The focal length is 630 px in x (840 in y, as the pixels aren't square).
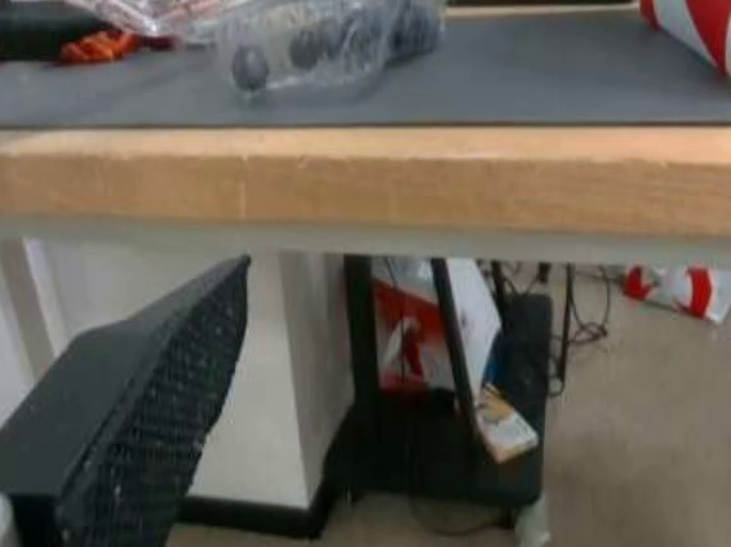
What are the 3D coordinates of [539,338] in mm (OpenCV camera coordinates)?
(423, 120, 1483)

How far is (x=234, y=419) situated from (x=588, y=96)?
102.2 cm

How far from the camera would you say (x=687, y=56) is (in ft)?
1.152

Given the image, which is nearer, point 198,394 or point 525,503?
point 198,394

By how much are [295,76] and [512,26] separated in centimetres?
27.3

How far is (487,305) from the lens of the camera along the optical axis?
1344 mm

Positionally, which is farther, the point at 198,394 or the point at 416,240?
the point at 416,240

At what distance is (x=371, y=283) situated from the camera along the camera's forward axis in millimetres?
1223

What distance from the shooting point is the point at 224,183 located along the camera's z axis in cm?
26.5

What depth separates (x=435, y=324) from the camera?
1.247 m

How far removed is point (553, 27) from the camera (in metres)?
0.508

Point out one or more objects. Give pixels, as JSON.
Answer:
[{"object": "berries", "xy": [329, 43]}]

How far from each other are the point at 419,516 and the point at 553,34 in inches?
35.14

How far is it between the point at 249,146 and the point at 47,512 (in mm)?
206

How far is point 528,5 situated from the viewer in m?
0.711

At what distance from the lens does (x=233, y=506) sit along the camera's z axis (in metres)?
1.260

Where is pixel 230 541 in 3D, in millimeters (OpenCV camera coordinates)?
(-252, 384, 1252)

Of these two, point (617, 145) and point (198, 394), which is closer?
point (198, 394)
